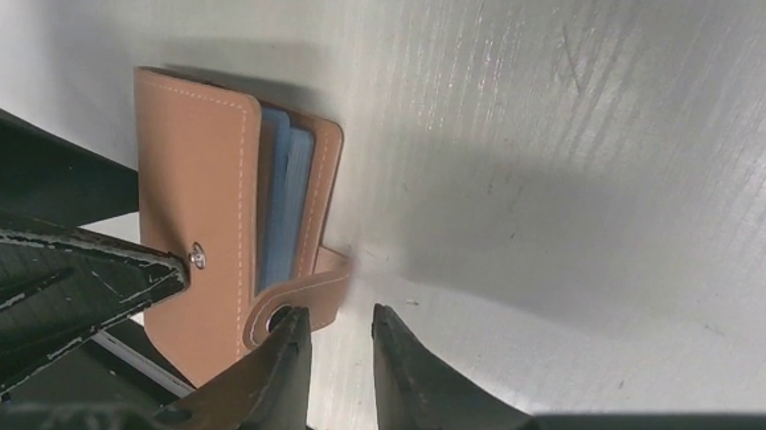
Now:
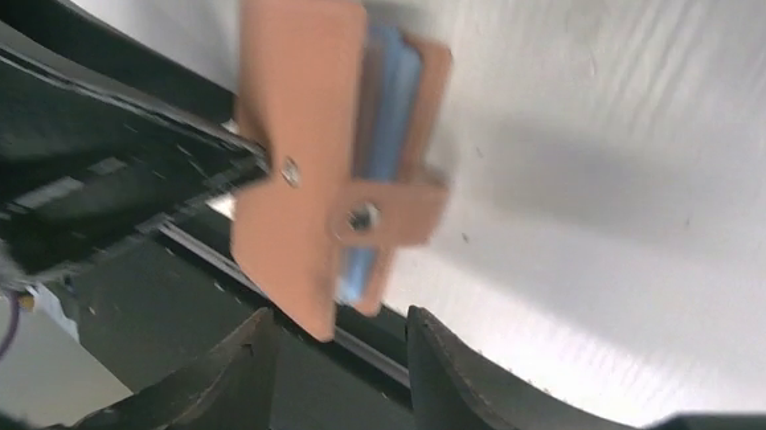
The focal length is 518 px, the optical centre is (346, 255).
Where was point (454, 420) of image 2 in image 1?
on the gripper
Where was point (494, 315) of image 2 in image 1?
out of view
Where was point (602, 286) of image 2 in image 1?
out of view
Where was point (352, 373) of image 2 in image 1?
out of view
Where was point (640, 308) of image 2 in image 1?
out of view
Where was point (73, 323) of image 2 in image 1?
out of view
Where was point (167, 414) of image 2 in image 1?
on the gripper
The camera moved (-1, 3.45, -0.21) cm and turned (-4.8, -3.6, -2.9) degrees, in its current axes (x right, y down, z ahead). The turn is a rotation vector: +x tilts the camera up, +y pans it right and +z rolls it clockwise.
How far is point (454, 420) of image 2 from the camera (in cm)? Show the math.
In image 1: it moves with the camera, so can't triangulate
Estimated depth ≈ 7.7 cm
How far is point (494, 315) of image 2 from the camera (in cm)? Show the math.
In image 1: out of view, so can't triangulate
Estimated depth ≈ 17.5 cm
